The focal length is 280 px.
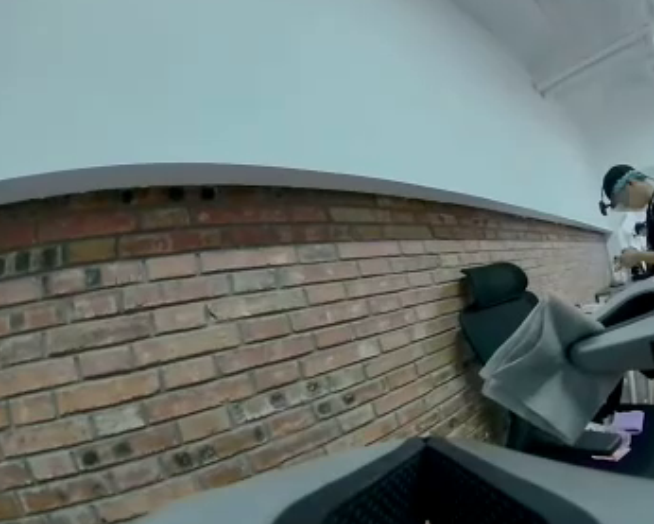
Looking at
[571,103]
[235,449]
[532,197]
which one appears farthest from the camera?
[571,103]

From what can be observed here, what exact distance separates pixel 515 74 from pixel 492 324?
84.81 inches

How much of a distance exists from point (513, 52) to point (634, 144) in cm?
195.3

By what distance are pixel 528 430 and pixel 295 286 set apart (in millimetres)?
907

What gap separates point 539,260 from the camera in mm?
1428

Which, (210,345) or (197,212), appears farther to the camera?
(197,212)

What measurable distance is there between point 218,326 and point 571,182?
2639mm

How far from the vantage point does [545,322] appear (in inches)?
6.60

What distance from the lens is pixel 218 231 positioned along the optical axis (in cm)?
72.4

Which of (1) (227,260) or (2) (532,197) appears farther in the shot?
(2) (532,197)

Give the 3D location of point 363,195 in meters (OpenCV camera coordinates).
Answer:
(0.115, -0.220, 0.944)

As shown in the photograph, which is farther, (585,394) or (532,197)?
(532,197)

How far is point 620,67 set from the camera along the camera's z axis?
190.8 centimetres

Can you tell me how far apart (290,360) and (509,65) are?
2614 millimetres

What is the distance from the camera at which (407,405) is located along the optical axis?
2.587ft

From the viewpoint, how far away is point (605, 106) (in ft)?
7.23

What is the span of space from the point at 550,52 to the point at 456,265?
269.6 cm

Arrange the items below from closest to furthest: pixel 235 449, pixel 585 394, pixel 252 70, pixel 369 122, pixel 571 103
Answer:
1. pixel 585 394
2. pixel 235 449
3. pixel 252 70
4. pixel 369 122
5. pixel 571 103

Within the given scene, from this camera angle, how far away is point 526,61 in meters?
2.05

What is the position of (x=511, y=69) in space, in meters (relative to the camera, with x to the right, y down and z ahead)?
(1.330, -1.621, 1.777)

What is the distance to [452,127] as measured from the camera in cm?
106.6

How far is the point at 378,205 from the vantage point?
0.96m

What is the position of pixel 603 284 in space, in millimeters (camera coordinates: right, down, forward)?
(2909, 152, 2115)
